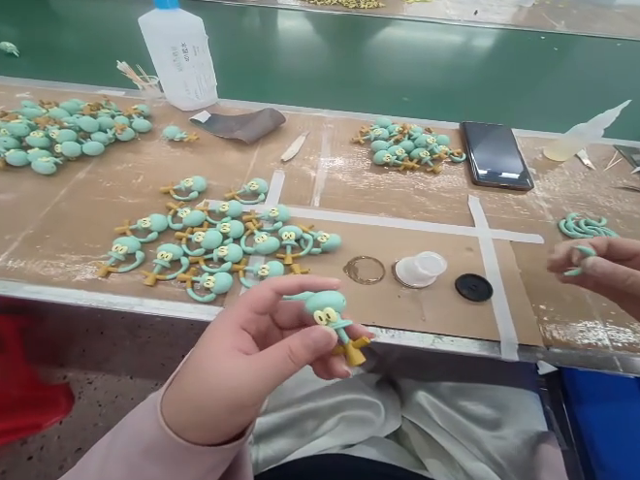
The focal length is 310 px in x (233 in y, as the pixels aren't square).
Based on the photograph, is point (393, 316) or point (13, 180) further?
point (13, 180)

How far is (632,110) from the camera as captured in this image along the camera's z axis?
151.8 centimetres

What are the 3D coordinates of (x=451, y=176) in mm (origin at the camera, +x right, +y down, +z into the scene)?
(181, -117, 424)

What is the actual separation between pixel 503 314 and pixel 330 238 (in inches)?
7.48

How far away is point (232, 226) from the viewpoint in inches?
12.64

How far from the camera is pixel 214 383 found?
0.170m

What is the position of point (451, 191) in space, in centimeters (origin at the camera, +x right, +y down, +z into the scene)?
(17.2, -8.6, 40.8)

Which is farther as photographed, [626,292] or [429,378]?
[429,378]

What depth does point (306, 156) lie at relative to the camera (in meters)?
0.408

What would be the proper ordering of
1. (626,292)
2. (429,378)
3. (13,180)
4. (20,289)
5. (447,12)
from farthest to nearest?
(447,12) > (429,378) > (13,180) > (20,289) > (626,292)

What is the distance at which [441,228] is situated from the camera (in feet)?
1.202

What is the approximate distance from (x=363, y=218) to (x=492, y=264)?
149 millimetres

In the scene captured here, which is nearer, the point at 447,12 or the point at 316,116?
the point at 316,116

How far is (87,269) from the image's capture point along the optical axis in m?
0.297

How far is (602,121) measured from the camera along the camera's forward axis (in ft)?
1.290

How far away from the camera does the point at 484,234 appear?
0.368 metres

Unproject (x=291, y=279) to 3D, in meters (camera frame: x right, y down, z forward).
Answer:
(-0.018, 0.031, 0.195)

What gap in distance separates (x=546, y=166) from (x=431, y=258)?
1.090 feet

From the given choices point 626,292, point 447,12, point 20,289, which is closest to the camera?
point 626,292

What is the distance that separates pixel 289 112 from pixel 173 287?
391 millimetres

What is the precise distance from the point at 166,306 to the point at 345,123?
41.0 centimetres

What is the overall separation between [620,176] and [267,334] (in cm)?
56.3

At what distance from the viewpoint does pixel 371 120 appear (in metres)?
0.452
